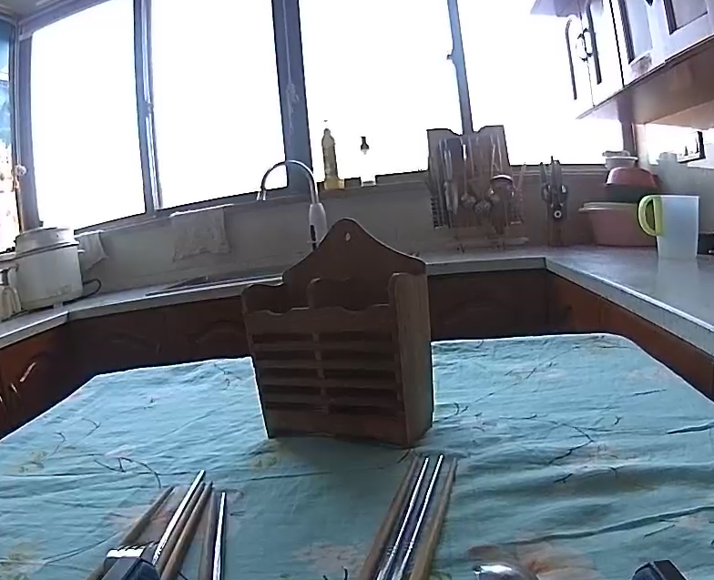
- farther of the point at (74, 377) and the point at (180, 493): the point at (74, 377)
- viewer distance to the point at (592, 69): 158 centimetres
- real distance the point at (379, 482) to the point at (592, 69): 164 centimetres
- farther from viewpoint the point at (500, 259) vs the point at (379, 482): the point at (500, 259)
